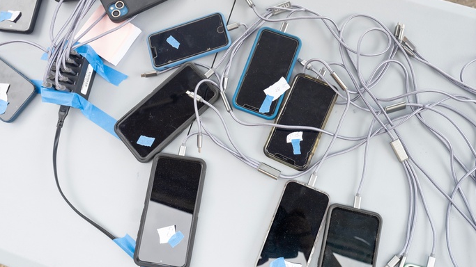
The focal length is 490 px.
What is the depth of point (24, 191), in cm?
73.5
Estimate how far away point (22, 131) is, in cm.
75.9
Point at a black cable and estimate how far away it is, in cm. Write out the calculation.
Pixel: (58, 186)
Edges: (60, 107), (111, 239)
Span in pixels = sqrt((111 - 60)^2 + (239 - 107)^2) = 142 px
Real span: about 21.7 cm
Distance from the camera = focal length * real span / span in pixels = 490 * 21.7 / 142 = 74.9 cm
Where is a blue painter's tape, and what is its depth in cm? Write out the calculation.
Pixel: (81, 106)
Edges: (42, 87), (118, 137)
Span in pixels = sqrt((118 - 42)^2 + (137 - 87)^2) = 91 px
Real span: about 13.8 cm
Distance from the camera = focal length * real span / span in pixels = 490 * 13.8 / 91 = 74.3 cm
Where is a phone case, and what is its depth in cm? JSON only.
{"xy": [194, 217], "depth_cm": 70.0}
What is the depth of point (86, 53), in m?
0.751
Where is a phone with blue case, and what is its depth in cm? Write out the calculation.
Pixel: (266, 71)
Edges: (249, 112), (282, 32)
Span in pixels = sqrt((282 - 249)^2 + (112 - 32)^2) = 87 px
Real span: about 13.3 cm
Distance from the camera = focal length * real span / span in pixels = 490 * 13.3 / 87 = 74.9 cm
